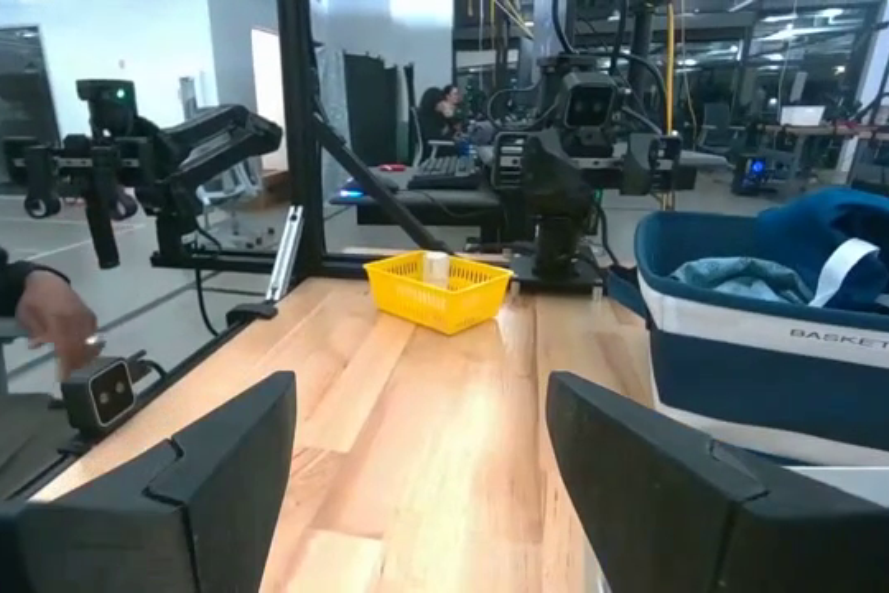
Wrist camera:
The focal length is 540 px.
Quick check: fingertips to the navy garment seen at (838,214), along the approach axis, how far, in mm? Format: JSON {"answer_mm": 234}
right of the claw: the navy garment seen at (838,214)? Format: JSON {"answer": true}
